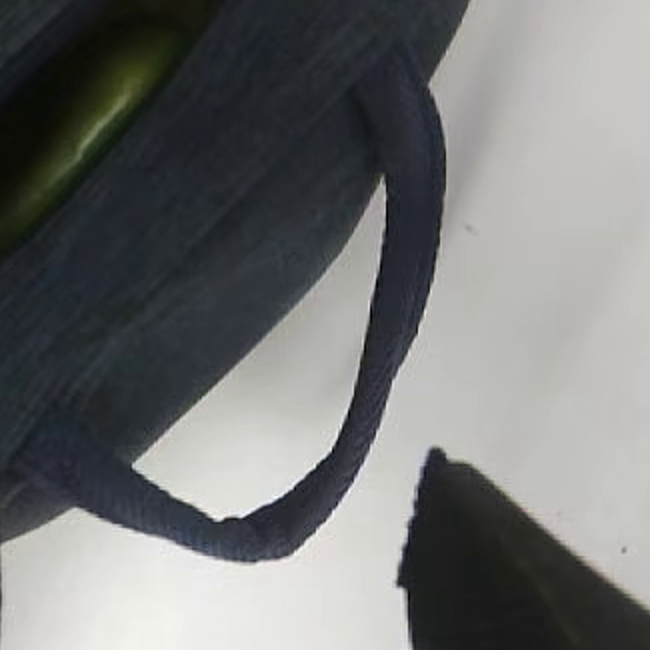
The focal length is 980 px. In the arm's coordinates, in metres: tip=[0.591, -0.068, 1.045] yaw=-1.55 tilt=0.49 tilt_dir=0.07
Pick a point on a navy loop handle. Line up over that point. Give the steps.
Navy loop handle: pixel (73, 465)
Going straight down, the gripper lands at: (208, 436)
Error right in the picture: about -0.027 m
Error up in the picture: about 0.004 m
Picture right, in the arm's axes = (cos(yaw), sin(yaw)) = (cos(-1.55), sin(-1.55)) = (0.021, -1.000)
Picture up, in the arm's axes = (-sin(yaw), cos(yaw)) = (1.000, 0.021)
Move = error right * picture right + error up * picture up = -0.027 * (0.021, -1.000) + 0.004 * (1.000, 0.021) = (0.003, 0.027) m
New position = tip + move = (0.591, -0.068) + (0.003, 0.027) = (0.594, -0.041) m
Length of the move = sqrt(0.003^2 + 0.027^2) = 0.027 m
Lined up before moving (within 0.02 m)? 0.027 >= 0.02, so no
